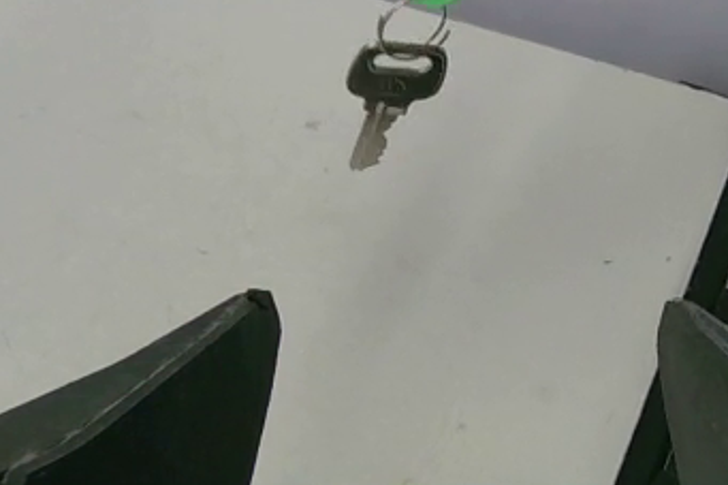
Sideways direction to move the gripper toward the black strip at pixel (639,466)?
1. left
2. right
2. right
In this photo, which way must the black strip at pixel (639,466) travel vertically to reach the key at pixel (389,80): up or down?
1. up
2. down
1. up
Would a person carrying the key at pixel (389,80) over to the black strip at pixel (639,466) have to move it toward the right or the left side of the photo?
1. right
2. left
1. right
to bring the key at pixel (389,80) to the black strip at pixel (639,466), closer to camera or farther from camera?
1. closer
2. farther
2. farther
